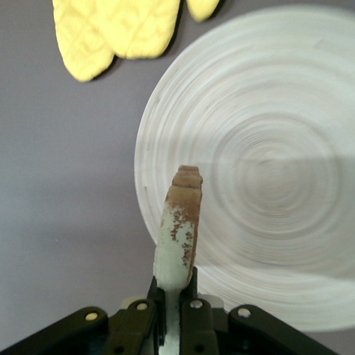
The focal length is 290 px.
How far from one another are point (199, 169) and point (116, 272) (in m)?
0.241

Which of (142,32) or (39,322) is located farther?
(39,322)

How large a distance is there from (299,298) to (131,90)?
310 mm

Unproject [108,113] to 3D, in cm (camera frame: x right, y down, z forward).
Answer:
(-9.2, -8.7, 39.3)

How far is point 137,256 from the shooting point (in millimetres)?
424

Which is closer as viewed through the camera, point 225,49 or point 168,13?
point 225,49

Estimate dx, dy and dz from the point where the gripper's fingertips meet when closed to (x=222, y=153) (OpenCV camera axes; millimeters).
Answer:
(50, -87, 146)

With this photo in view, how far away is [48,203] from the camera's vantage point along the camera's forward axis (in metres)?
0.506

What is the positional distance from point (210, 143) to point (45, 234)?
14.85 inches

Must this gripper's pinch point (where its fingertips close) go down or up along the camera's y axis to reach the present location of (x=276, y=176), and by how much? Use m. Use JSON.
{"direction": "up", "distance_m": 0.061}

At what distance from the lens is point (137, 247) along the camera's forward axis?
421 mm

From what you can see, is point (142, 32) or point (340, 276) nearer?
point (340, 276)

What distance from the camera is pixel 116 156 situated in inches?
15.88

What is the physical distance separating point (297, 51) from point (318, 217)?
0.507ft

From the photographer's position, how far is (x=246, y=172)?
30.2 centimetres

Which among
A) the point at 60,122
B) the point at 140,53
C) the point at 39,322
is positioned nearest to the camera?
the point at 140,53

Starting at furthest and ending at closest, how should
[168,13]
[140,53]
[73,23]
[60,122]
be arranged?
[60,122], [73,23], [140,53], [168,13]

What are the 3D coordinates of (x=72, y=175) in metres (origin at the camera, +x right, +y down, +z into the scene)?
(-0.163, -0.004, 0.458)

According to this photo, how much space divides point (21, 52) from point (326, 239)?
19.58 inches

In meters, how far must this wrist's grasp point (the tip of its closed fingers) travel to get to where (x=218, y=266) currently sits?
0.179

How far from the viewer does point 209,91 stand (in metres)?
0.289

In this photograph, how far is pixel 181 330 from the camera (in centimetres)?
9.7

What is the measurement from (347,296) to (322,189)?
0.102 meters

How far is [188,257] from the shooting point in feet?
0.407

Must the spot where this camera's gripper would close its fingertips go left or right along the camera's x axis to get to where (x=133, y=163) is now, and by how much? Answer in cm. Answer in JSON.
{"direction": "left", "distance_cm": 5.8}

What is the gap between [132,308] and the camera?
0.118 m

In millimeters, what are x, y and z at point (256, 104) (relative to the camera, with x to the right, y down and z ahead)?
(77, -72, 277)
